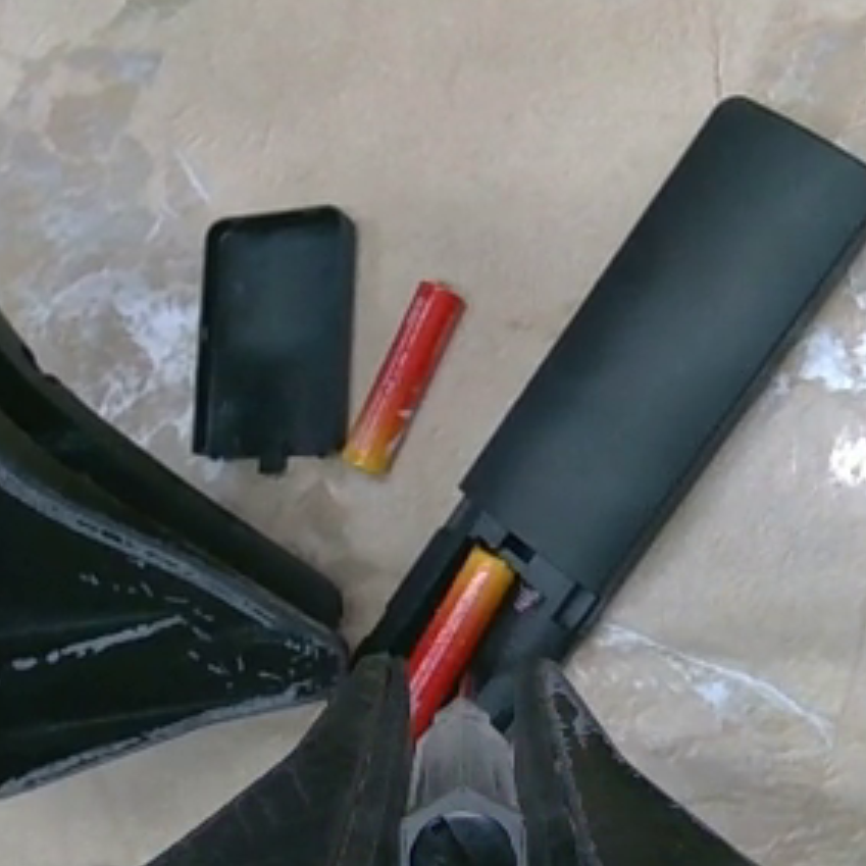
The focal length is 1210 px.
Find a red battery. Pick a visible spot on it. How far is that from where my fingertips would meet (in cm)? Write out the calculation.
Where the fingertips would meet: pixel (465, 687), depth ≈ 14.9 cm
Red battery: pixel (436, 310), depth ≈ 25.6 cm
Ahead = object depth - fingertip depth = 25.6 - 14.9 = 10.7 cm
Right of the fingertips ≈ -0.7 cm
Down from the fingertips ≈ -6.7 cm
Distance = √(ahead² + right² + down²) = √(10.7² + (-0.7)² + (-6.7)²) = 12.6 cm
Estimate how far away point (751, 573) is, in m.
0.232
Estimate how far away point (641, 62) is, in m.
0.251
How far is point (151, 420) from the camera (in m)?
0.295
